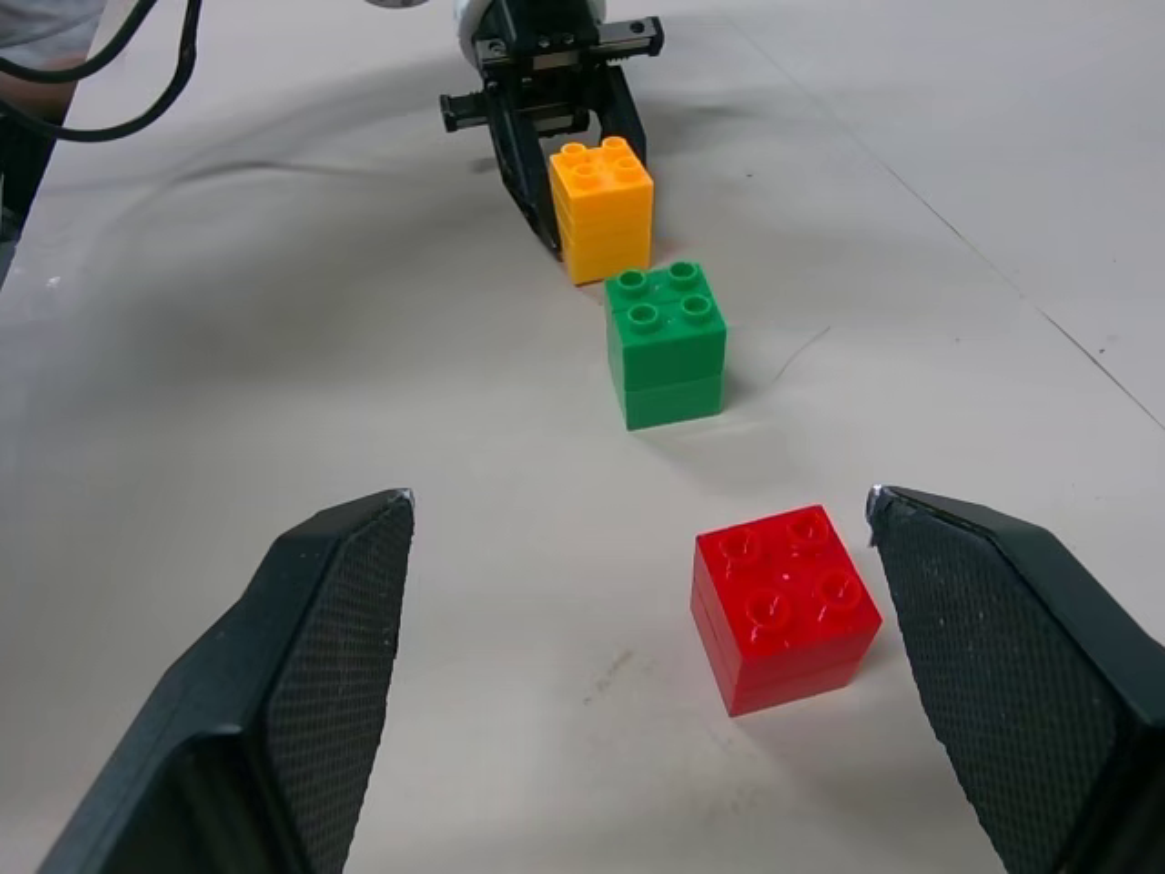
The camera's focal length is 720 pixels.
**Hey, how wide's the green cube seen at (665, 323)?
A: 0.064 metres B: 0.031 metres**
B

**what depth is the green cube seen at (665, 323) at
A: 0.397 metres B: 0.202 metres**
B

**Find the depth of the red cube seen at (787, 614).
A: 0.068 metres B: 0.141 metres**
B

